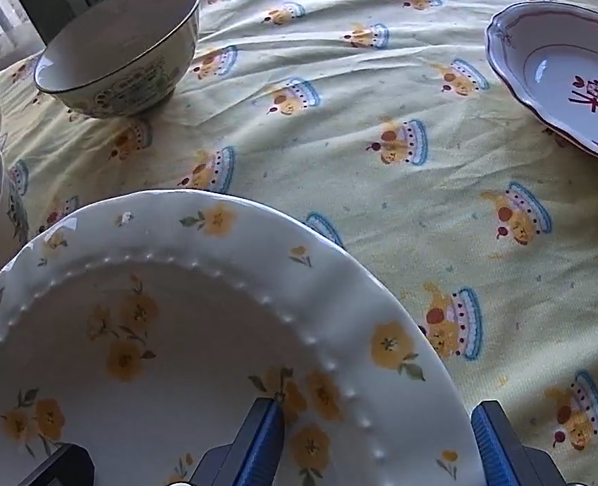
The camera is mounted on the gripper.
From where the picture was taken, the spot at (401,343) is about 104 millimeters away.
The estimated distance from the spot at (493,293) to the spot at (144,360) is 166 millimeters.
In terms of distance to the camera, between the spot at (161,378) and the spot at (493,293) the larger belongs to the spot at (493,293).
In terms of distance to the camera, between the spot at (144,360) and the spot at (253,288) the larger belongs to the spot at (144,360).
distance from the spot at (161,378) to the spot at (22,451) is roughly 75 millimeters
The spot at (345,13) lies at a distance from the spot at (401,343) of about 312 millimeters.
